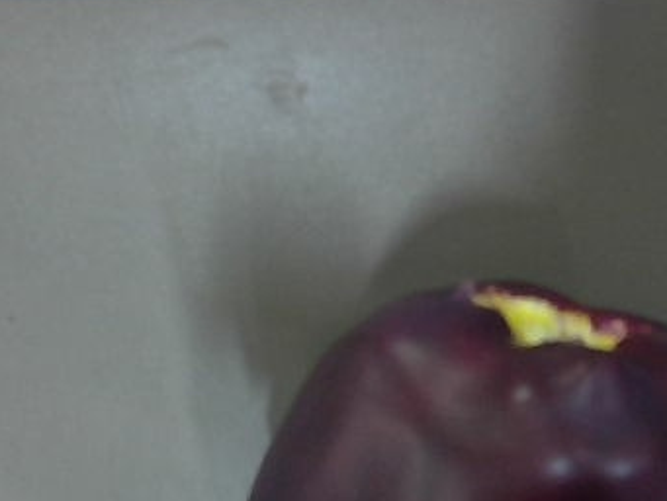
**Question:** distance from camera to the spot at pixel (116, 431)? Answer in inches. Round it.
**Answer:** About 7 inches

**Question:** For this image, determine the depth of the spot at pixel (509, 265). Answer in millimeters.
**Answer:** About 151 millimeters

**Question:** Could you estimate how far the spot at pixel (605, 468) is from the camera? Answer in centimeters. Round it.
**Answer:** About 14 centimeters

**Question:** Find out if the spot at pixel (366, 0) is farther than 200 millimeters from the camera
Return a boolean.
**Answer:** False

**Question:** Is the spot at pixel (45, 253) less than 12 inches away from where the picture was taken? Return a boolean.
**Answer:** True

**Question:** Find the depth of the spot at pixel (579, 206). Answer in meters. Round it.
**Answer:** About 0.15 meters

